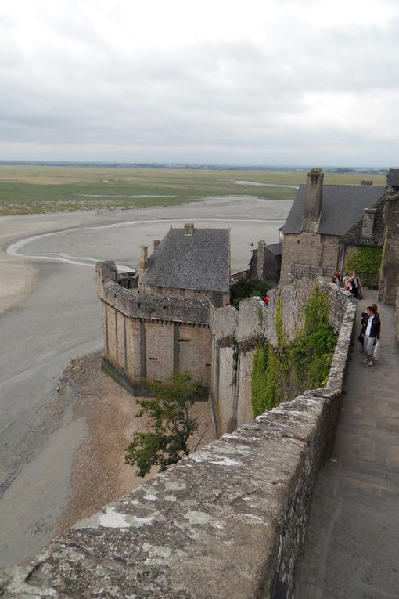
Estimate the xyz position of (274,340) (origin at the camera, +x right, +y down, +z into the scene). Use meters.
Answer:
(2.35, 1.28, 13.96)

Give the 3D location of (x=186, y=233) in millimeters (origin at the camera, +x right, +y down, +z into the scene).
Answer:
(-891, -4534, 30578)

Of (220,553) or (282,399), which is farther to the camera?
(282,399)

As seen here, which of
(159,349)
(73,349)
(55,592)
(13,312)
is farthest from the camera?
(13,312)

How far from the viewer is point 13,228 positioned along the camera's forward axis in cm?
7825

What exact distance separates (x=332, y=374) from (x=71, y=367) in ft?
73.0

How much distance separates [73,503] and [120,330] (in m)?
10.2

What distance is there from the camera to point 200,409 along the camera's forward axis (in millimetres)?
23375

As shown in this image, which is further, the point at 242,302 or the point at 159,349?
the point at 159,349

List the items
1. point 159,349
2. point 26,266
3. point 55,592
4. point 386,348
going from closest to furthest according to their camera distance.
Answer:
point 55,592 < point 386,348 < point 159,349 < point 26,266

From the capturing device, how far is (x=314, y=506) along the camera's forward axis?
554 centimetres

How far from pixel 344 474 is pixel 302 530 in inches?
78.1

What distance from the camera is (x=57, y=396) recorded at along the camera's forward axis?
81.2 ft

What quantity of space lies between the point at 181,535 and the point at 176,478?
31.5 inches

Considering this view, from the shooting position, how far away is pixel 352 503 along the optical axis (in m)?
5.65

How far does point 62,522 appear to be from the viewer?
51.4 feet

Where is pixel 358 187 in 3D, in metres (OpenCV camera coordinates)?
(12.86, -9.04, 35.81)

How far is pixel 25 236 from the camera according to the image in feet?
234

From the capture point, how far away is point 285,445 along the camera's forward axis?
4.96 metres

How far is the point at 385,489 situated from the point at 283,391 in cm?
651

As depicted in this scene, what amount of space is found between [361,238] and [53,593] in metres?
24.6

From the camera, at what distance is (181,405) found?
18.2 metres

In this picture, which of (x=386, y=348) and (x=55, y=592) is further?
(x=386, y=348)
